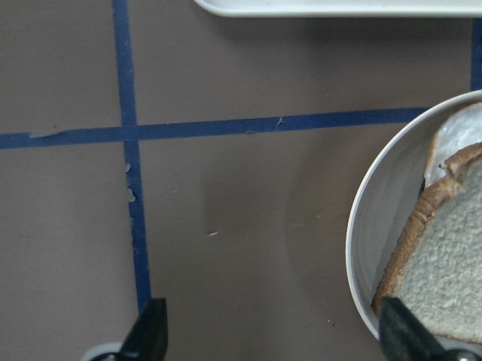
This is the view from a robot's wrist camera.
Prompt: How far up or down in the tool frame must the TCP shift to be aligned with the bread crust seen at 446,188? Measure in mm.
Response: It's 49 mm up in the gripper's frame.

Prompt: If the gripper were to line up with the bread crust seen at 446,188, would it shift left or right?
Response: That's right.

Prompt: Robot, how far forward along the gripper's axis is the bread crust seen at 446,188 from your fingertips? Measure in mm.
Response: Still 45 mm.

